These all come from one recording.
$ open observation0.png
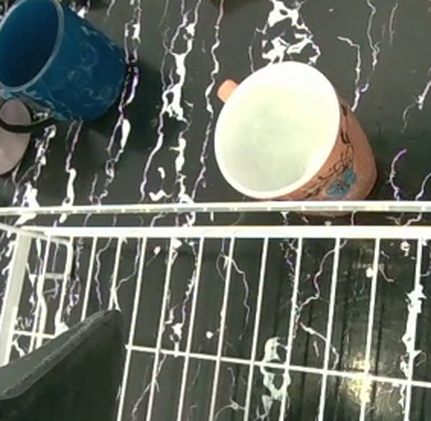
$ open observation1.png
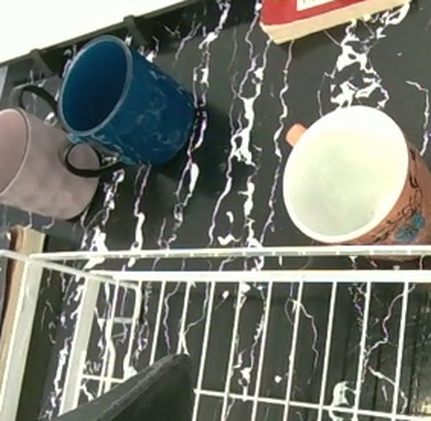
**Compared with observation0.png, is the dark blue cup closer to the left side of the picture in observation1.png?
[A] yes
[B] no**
B

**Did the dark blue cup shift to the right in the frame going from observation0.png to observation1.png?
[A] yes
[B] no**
A

